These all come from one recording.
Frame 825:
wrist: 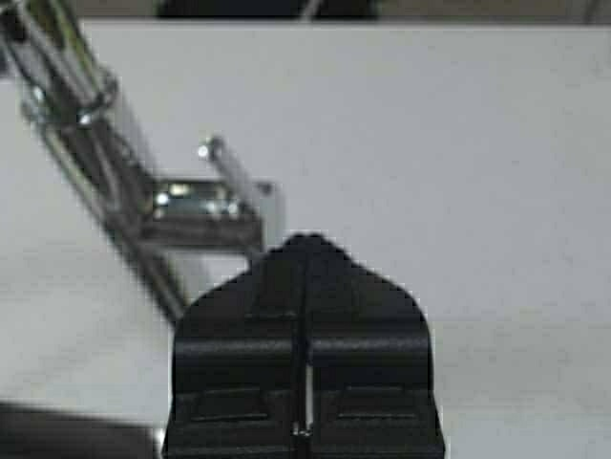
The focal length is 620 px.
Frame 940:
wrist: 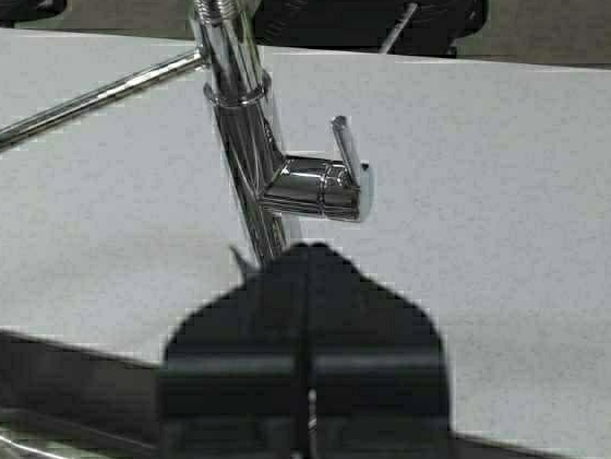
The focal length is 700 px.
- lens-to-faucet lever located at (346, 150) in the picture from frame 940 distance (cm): 38.3
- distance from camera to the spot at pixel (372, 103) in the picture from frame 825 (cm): 60.6
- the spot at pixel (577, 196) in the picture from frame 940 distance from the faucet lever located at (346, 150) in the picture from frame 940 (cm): 35.3
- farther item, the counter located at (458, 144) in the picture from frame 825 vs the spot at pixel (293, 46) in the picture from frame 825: spot at pixel (293, 46) in the picture from frame 825
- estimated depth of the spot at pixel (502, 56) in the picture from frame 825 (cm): 63.0
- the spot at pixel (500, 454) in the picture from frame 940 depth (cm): 50.7
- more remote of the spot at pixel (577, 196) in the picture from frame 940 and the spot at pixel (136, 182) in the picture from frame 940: spot at pixel (136, 182) in the picture from frame 940
